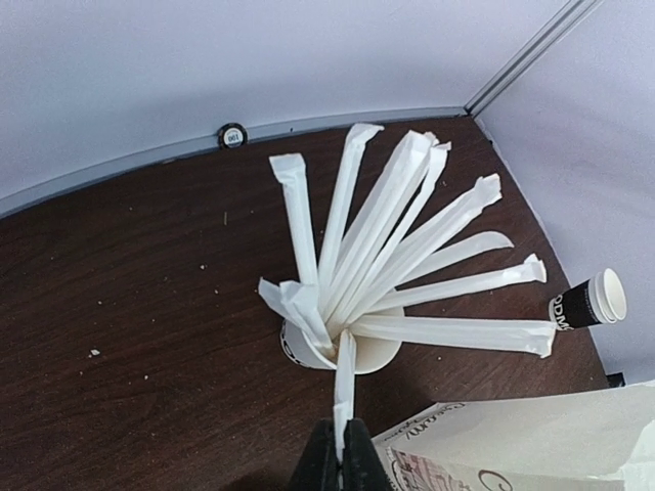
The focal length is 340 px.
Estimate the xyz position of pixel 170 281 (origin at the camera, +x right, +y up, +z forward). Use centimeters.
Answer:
(-16.3, -2.6, 31.1)

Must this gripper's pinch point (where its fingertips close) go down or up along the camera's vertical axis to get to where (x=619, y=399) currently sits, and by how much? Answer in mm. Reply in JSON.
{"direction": "down", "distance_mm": 46}

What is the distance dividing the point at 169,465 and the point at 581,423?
33.1cm

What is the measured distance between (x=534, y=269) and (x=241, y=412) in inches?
10.78

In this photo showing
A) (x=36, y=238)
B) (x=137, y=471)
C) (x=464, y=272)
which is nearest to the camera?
(x=137, y=471)

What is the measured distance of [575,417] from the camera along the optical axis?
0.18m

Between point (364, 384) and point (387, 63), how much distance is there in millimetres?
426

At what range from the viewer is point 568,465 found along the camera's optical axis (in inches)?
5.21

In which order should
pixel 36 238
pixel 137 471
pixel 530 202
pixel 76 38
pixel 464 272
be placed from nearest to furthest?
pixel 76 38 → pixel 137 471 → pixel 36 238 → pixel 464 272 → pixel 530 202

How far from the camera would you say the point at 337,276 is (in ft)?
0.80

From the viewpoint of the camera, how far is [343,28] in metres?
0.34

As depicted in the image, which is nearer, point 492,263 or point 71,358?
point 71,358

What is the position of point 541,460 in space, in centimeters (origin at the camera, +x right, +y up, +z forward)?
(12.0, -11.9, 15.2)

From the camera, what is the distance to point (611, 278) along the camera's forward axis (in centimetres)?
43.9

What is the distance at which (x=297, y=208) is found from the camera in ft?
0.57

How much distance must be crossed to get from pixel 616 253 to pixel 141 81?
0.82 m

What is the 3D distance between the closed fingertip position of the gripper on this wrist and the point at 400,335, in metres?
0.16

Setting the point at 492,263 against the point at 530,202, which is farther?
the point at 530,202

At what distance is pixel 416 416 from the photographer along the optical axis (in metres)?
0.36

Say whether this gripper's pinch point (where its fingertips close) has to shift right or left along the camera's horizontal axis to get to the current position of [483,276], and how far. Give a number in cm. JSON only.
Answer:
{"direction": "right", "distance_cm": 9.7}

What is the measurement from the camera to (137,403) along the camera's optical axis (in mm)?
257

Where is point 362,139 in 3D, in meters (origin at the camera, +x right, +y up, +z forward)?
(0.015, 0.066, 0.188)

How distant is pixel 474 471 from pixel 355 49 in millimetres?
456

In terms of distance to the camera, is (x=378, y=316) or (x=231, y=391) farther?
(x=231, y=391)

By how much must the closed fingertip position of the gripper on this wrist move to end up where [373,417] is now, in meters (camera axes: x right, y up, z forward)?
(0.038, -0.121, 0.249)

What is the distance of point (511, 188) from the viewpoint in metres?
0.61

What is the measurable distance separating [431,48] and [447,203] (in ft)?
0.80
